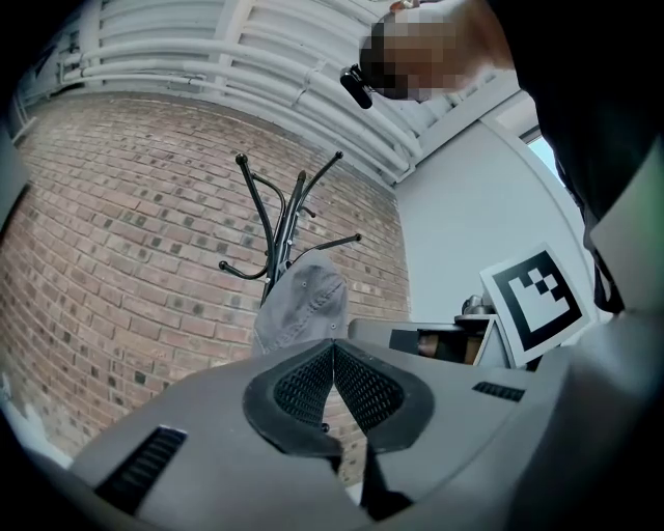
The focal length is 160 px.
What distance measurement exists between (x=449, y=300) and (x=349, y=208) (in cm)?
87.9

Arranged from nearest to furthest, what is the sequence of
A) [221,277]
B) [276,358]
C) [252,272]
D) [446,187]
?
[276,358]
[221,277]
[252,272]
[446,187]

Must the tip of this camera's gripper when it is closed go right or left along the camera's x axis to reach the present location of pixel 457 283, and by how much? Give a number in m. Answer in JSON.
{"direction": "right", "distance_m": 0.776}

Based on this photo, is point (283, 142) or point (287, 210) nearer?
point (287, 210)

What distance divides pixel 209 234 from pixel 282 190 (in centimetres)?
42.9

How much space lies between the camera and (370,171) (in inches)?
52.92

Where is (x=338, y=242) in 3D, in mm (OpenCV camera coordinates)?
(17, -59, 410)

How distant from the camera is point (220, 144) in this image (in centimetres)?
62.6

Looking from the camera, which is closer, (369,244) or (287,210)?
(287,210)

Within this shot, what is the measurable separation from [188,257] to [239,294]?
0.231 meters

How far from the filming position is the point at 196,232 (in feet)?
1.568

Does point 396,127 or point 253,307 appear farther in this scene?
point 396,127

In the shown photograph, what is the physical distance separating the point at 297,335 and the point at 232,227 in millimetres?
588

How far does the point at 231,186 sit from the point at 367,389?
0.840 meters

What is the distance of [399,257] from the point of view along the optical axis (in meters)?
1.140

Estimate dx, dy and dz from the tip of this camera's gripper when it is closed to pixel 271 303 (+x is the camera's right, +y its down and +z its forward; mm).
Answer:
(-77, -9, 59)

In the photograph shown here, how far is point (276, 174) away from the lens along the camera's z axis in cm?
76.8

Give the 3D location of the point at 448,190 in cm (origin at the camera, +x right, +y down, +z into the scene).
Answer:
(92.4, -58.9, 100.7)

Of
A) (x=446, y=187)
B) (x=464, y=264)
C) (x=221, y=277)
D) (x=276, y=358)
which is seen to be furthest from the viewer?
(x=446, y=187)

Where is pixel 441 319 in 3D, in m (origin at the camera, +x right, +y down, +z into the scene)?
(0.690, 0.353, 0.844)

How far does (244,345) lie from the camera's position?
460mm

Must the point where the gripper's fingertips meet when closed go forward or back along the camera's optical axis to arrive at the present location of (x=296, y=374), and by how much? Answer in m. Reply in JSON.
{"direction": "back", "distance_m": 0.042}

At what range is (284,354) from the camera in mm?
85

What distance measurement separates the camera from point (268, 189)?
0.709 meters

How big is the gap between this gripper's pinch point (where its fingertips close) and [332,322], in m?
0.083

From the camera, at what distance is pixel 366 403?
2.67 inches

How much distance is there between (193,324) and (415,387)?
2.011 ft
